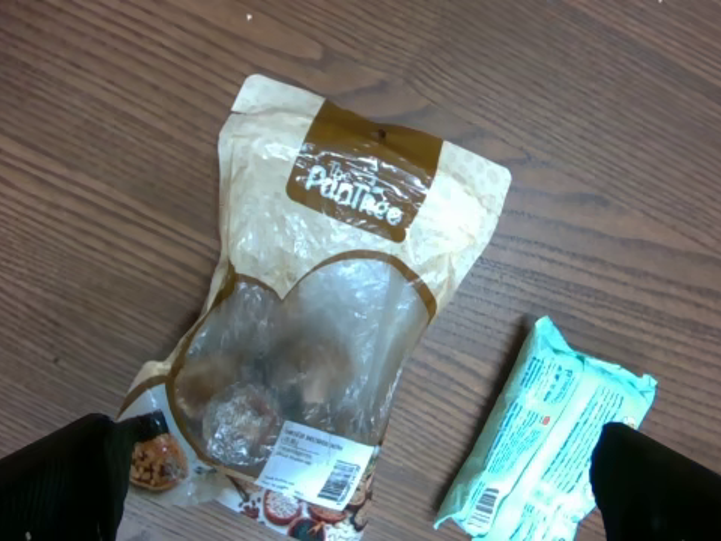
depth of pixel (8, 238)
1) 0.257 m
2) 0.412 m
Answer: 1
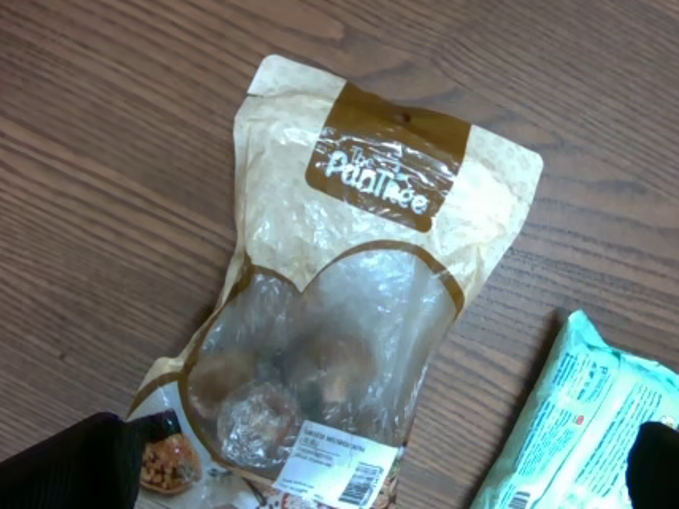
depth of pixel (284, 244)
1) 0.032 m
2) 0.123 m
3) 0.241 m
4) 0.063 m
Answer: 3
